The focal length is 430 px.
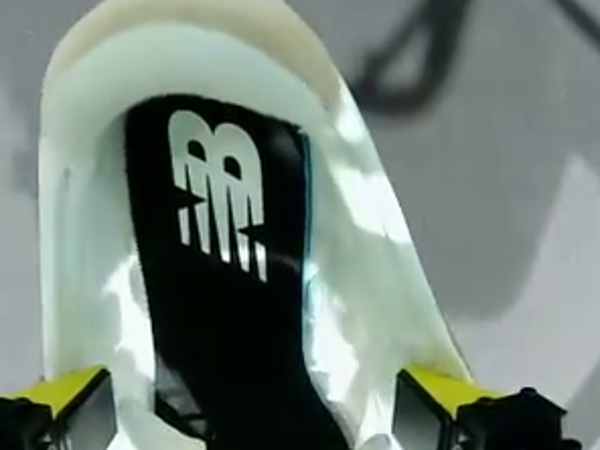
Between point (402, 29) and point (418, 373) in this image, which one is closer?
point (418, 373)

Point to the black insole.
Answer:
(215, 280)

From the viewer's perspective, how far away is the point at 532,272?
0.217 metres

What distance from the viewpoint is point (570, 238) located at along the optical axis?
0.712ft

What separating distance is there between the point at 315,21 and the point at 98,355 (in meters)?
0.147

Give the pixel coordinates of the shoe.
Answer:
[207,118]

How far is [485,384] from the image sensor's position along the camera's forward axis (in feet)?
0.765

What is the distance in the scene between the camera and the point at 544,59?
186 millimetres

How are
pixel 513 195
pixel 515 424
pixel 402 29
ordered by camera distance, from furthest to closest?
pixel 513 195 → pixel 402 29 → pixel 515 424

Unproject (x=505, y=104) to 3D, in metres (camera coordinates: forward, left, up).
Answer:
(0.188, -0.102, 0.058)

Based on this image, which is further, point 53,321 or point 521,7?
point 521,7

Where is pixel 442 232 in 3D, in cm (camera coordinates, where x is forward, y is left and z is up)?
(19.9, -6.9, -0.3)

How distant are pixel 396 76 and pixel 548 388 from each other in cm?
23.4

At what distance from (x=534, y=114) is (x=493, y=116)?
27mm

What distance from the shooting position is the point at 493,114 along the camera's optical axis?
18.8cm

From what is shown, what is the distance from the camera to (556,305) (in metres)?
0.228

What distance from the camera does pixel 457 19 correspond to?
17.3 centimetres

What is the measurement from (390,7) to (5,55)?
168 millimetres

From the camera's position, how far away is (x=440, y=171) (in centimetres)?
19.1
